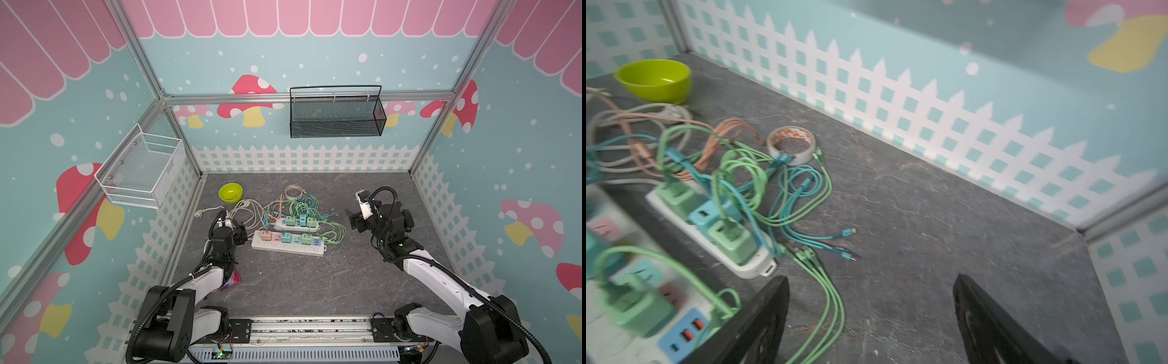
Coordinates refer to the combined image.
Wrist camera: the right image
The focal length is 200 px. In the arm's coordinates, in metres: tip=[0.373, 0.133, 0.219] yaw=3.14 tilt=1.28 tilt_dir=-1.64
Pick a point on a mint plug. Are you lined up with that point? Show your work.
Mint plug: pixel (730, 238)
Where the gripper would land if lowered vertically: (837, 358)
Error right in the picture ~ -0.134 m
Error up in the picture ~ 0.081 m
Picture right, in the arm's axes = (cos(yaw), sin(yaw)) = (cos(3.14), sin(3.14)) = (-1.000, 0.002)
Picture up, in the arm's axes = (-sin(yaw), cos(yaw)) = (-0.002, -1.000)
Move = error right * picture right + error up * picture up = -0.134 * (-1.000, 0.002) + 0.081 * (-0.002, -1.000) = (0.134, -0.081) m
New position = tip + move = (0.373, 0.133) + (0.134, -0.081) = (0.507, 0.052) m
Distance to move = sqrt(0.134**2 + (-0.081)**2) = 0.157 m
Lined up (within 0.02 m)? 0.157 >= 0.02, so no
